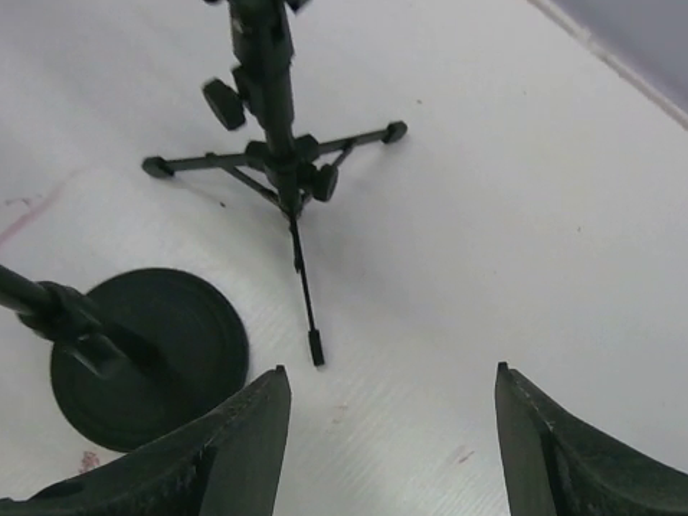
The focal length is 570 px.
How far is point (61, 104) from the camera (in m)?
0.389
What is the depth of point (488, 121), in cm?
43.1
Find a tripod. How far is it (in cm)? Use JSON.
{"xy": [259, 0], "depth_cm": 19.9}
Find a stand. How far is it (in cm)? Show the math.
Location: (150, 348)
Opposite edges: (83, 435), (102, 283)
Size in pixels = √((102 − 83)² + (435 − 283)²) = 153 px
Real size ≈ 9.4 cm
Depth = focal length × real size / size in pixels = 570 × 9.4 / 153 = 35.0 cm
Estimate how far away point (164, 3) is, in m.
0.419
